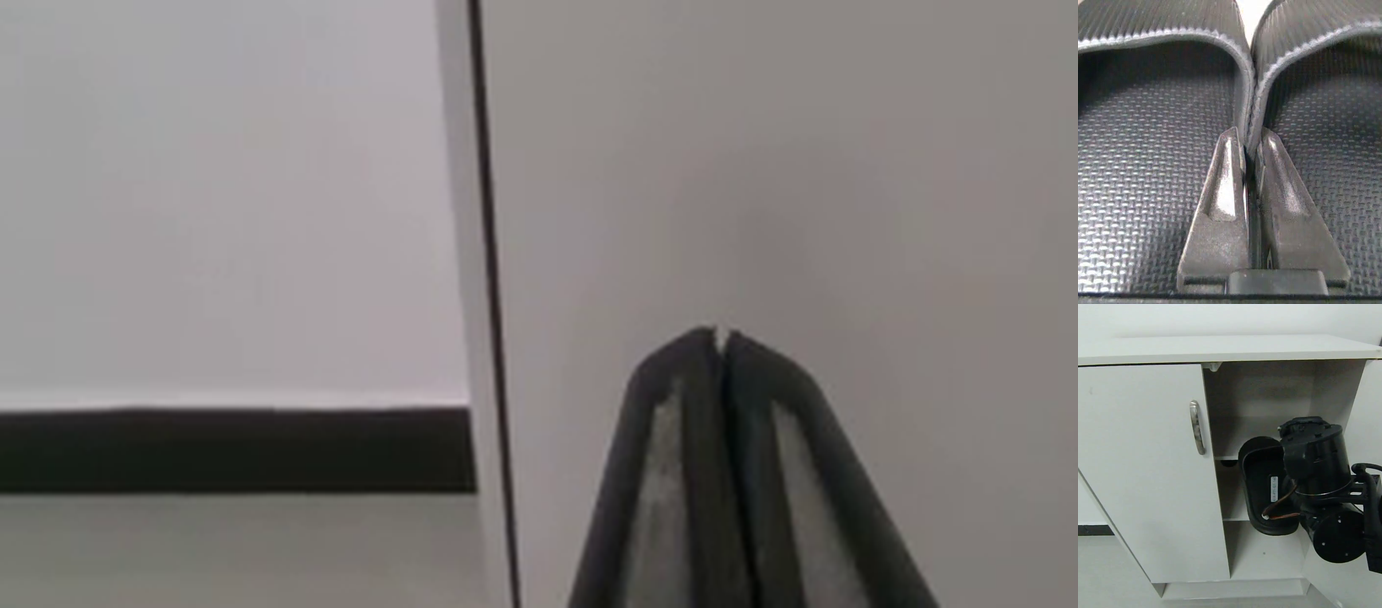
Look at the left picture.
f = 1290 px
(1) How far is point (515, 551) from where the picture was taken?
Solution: Depth: 54.8 centimetres.
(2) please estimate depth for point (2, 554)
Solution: Point (2, 554) sits about 91.2 centimetres away.
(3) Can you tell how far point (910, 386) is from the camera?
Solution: Point (910, 386) sits about 49.9 centimetres away.
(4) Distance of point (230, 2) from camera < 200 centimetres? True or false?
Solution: True
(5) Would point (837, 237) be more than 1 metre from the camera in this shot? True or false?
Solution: False
